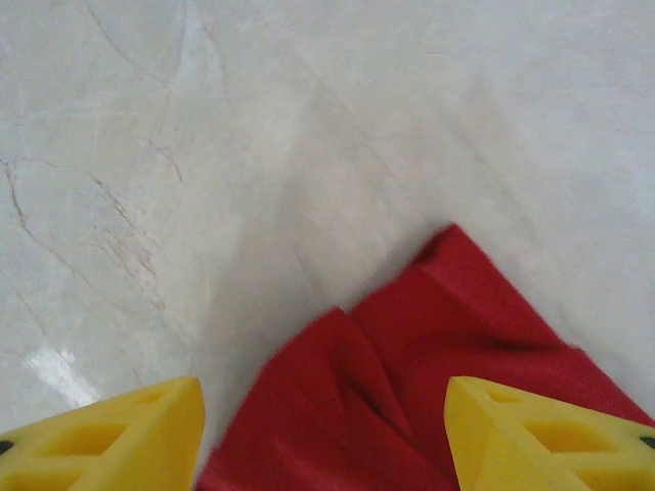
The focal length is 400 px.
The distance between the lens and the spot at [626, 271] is 0.18 metres.
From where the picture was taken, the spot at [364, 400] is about 0.16 metres away.
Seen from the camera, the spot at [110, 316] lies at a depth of 0.15 metres.
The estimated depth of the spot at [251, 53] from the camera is 0.15 metres.
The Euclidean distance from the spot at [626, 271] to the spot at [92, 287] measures 0.23 metres.
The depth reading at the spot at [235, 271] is 0.16 metres.
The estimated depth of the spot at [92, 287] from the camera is 0.15 metres.
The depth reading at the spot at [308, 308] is 0.16 metres.
